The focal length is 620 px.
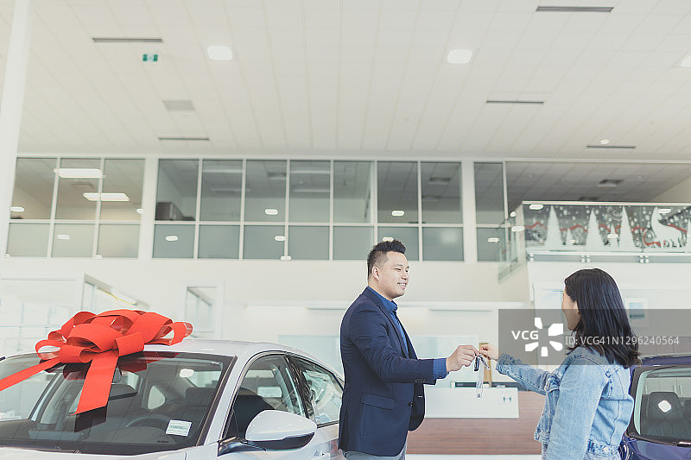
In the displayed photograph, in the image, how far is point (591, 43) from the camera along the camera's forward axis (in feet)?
25.6

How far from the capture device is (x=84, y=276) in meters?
7.20

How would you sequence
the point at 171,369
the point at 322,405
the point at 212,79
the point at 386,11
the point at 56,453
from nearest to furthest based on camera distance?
the point at 56,453 → the point at 171,369 → the point at 322,405 → the point at 386,11 → the point at 212,79

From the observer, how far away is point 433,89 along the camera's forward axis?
905 centimetres

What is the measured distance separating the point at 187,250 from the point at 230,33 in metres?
5.08

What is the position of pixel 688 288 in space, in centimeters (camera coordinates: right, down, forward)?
(558, 96, 1016)

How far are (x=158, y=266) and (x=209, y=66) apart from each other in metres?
4.41

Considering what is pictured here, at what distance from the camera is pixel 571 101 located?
9414mm

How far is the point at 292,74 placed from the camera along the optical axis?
28.4ft

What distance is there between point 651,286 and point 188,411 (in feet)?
31.7

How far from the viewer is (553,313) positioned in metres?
10.3

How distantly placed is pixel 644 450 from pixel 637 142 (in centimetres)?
918

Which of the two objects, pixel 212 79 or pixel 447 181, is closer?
pixel 212 79

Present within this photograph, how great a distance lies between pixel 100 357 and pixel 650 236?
10168mm

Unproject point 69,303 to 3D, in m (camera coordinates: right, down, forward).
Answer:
(-3.22, 0.86, 7.30)

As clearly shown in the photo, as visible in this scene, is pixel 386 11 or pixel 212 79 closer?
pixel 386 11

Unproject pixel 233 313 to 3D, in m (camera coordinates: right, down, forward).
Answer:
(-1.99, 1.49, 11.14)

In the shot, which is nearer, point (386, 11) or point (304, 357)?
point (304, 357)

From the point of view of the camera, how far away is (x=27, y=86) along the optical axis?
9.17 m

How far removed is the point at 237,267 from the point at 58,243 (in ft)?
11.1

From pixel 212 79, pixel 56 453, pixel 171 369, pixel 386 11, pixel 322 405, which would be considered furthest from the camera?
pixel 212 79

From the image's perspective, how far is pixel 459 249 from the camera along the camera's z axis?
11.8 metres

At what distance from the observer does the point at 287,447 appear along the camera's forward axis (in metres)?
2.15
